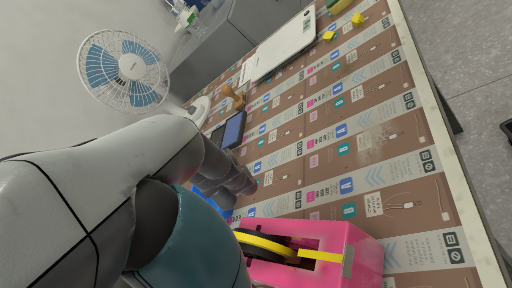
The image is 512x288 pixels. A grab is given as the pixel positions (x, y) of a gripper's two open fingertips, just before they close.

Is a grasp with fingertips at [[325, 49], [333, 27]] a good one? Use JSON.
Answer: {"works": true}

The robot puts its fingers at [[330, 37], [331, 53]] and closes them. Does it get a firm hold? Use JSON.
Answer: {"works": false, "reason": "finger_hits_object"}

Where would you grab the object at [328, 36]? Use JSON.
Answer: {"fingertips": [[317, 48], [342, 26]]}

